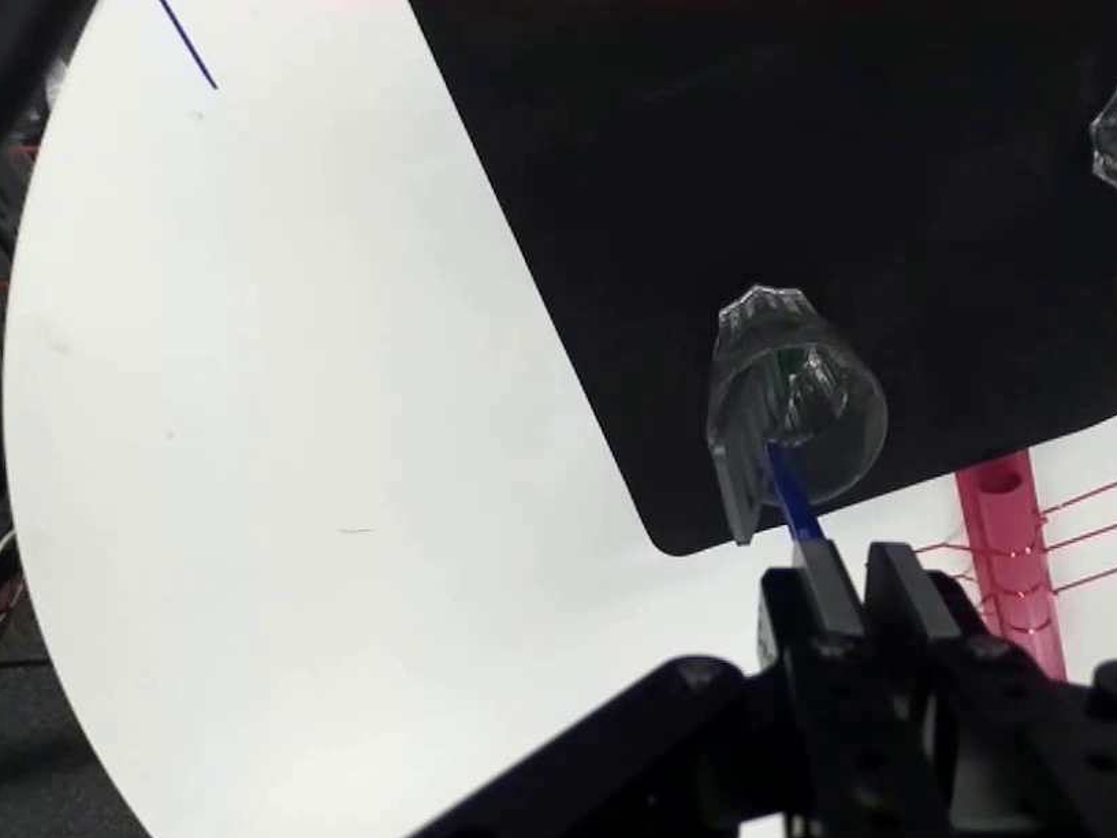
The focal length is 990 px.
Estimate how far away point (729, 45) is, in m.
0.47
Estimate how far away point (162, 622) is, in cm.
61.7
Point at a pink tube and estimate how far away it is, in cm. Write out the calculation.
Location: (998, 496)
Edges: (976, 578), (1047, 564)
Apparent size = √((1047 − 976)² + (578 − 564)²) = 72 px
Real size ≈ 4.3 cm
Depth = focal length × real size ÷ apparent size = 990 × 4.3 ÷ 72 = 59.1 cm
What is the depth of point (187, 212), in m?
0.50
